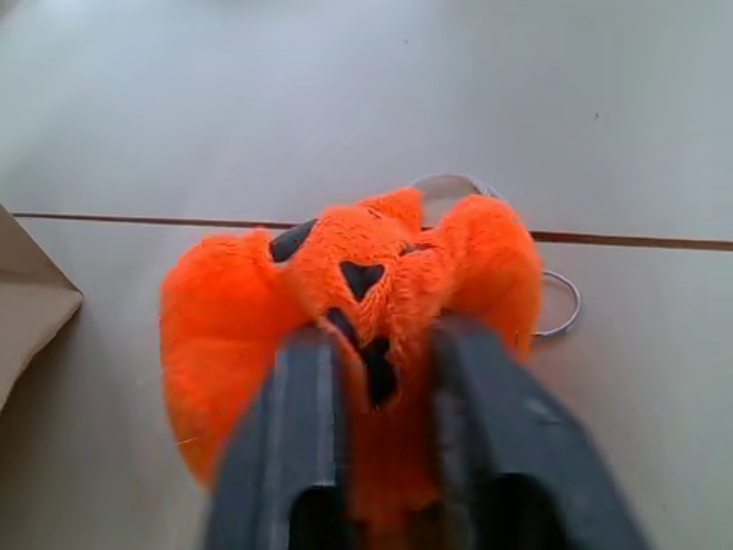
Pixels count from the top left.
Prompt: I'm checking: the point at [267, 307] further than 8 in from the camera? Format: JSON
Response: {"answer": false}

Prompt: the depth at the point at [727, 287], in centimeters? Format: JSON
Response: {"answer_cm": 11.2}

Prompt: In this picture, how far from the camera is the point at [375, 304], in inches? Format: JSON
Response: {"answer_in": 3.6}

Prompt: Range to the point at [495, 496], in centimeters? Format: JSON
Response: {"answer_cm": 6.5}

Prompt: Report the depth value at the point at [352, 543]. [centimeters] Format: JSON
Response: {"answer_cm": 6.6}

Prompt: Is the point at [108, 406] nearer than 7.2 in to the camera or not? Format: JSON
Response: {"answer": true}

